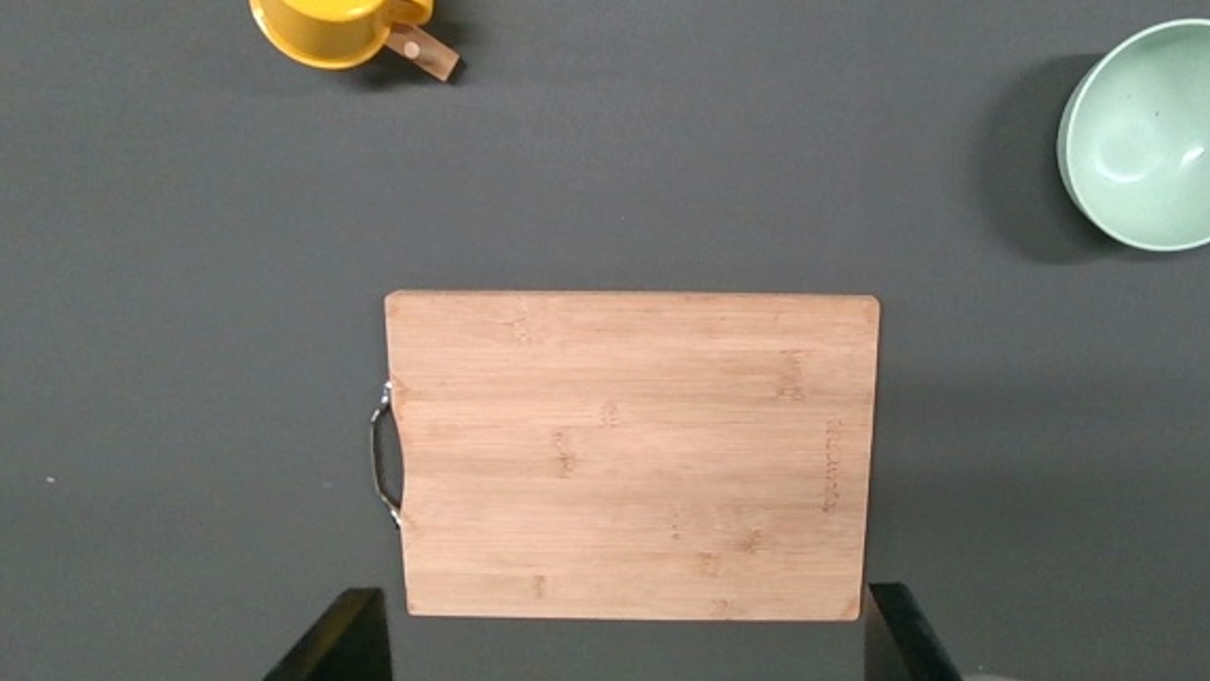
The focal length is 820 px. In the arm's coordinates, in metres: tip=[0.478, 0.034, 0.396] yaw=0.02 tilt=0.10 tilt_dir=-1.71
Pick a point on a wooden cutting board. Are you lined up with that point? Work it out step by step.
Wooden cutting board: pixel (625, 456)
Spot straight below the gripper: (674, 314)
Error right in the image ≈ -0.037 m
Error up in the image ≈ -0.100 m
Image right, in the arm's axes = (cos(yaw), sin(yaw)) = (cos(0.02), sin(0.02)) = (1.000, 0.020)
Image up, in the arm's axes = (-sin(yaw), cos(yaw)) = (-0.020, 1.000)
Move = error right × image right + error up × image up = -0.037 × (1.000, 0.020) + (-0.100) × (-0.020, 1.000) = (-0.035, -0.101) m
Target = tip + move = (0.478, 0.034) + (-0.035, -0.101) = (0.443, -0.067) m
Length of the move = √((-0.035)² + (-0.101)²) = 0.107 m
Lined up (within 0.02 m)? 0.107 ≥ 0.02, so no
